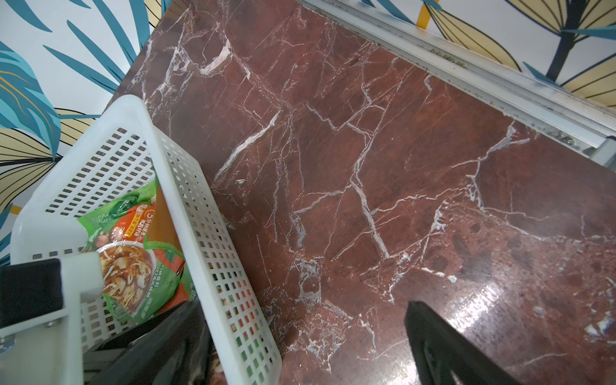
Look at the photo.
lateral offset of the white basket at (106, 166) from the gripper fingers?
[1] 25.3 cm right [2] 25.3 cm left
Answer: 2
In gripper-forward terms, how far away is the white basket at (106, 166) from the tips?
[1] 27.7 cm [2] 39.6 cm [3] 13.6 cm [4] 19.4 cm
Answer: 4
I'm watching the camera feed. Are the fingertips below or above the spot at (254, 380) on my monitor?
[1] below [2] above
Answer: 2
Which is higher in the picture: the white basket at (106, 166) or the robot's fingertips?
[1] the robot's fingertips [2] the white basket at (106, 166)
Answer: 2
